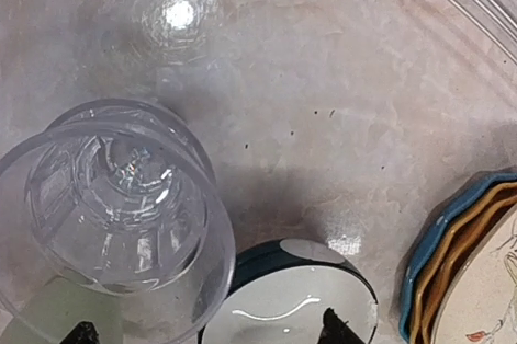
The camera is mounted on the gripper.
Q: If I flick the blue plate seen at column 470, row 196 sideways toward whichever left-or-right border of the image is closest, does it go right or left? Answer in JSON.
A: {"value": "right"}
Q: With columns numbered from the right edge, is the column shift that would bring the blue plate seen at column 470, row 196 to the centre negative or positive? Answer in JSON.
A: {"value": "positive"}
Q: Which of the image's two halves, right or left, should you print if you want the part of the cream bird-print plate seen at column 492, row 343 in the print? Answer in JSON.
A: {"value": "right"}
